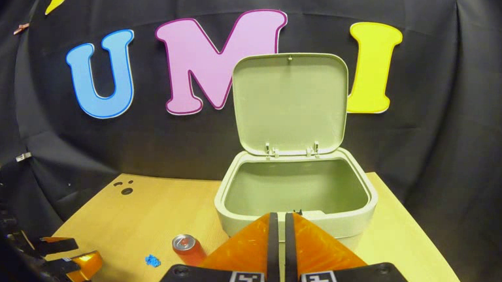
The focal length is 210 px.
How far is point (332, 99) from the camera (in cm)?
35.0
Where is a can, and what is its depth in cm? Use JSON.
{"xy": [188, 249], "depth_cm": 31.7}
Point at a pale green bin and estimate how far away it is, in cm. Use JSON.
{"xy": [293, 173], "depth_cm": 41.3}
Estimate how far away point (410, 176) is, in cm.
68.8
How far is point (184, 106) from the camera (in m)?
0.562
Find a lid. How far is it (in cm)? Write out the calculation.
Pixel: (289, 85)
Edge pixels: (234, 104), (346, 104)
Size in pixels = 346 - 234 = 112 px
True size ≈ 19.6 cm
Distance from the camera = focal length × true size / size in pixels = 210 × 19.6 / 112 = 36.8 cm
